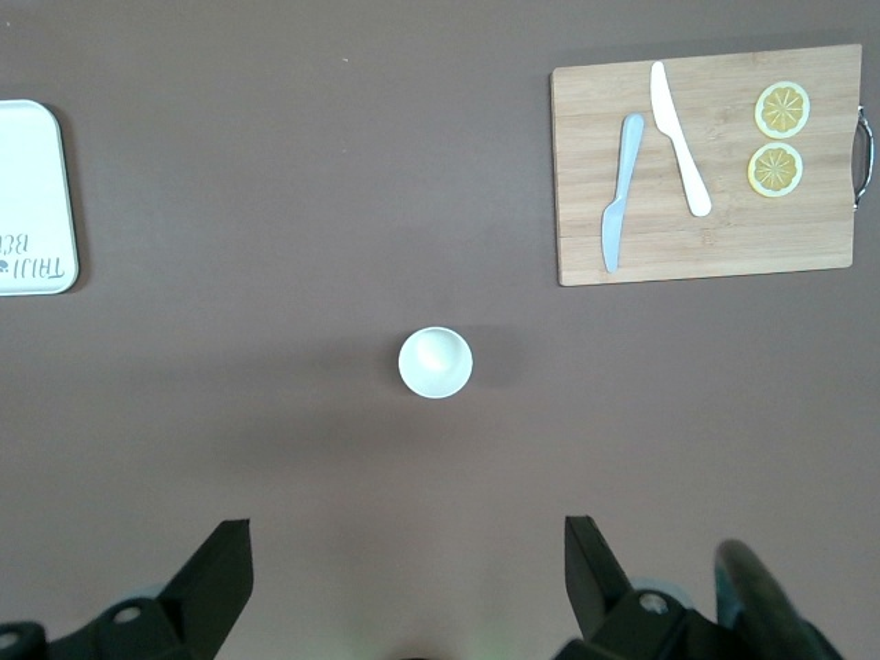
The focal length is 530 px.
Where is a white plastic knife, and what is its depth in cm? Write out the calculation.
Position in the image: (667, 123)
Endpoints: (651, 71), (702, 216)
Size in the image = √((702 - 651)² + (216 - 71)²) = 154 px
Real size ≈ 16.9 cm
Distance = focal length × real size / size in the image = 530 × 16.9 / 154 = 58.2 cm
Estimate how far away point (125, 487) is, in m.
0.669
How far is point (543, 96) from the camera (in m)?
0.592
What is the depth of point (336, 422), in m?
0.650
